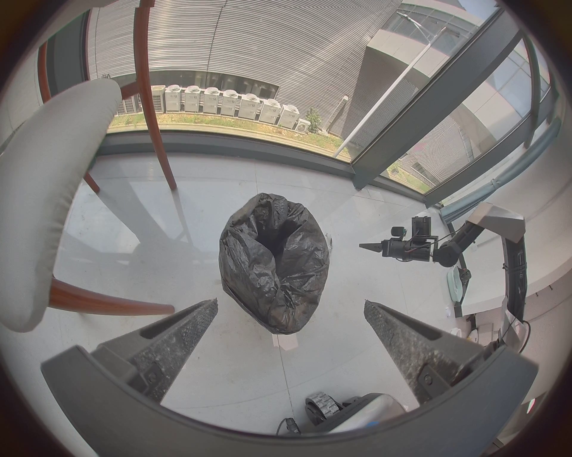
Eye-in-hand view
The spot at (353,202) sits 87 cm from the camera.
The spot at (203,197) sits 52 cm from the camera.
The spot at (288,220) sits 35 cm from the camera.
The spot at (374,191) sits 106 cm from the camera.
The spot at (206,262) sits 44 cm from the camera.
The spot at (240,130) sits 61 cm from the camera.
